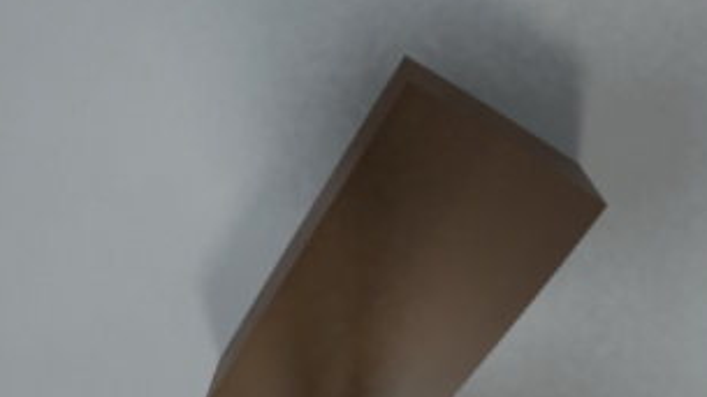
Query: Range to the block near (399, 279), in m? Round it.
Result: Roughly 0.10 m.
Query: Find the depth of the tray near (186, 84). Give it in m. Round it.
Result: That's 0.10 m.
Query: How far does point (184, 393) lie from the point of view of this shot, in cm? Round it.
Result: Looks like 13 cm.
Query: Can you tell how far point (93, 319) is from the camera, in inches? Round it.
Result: 5 in, roughly.
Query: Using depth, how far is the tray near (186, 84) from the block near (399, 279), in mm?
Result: My estimate is 43 mm.
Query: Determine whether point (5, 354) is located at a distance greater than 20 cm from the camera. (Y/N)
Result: N
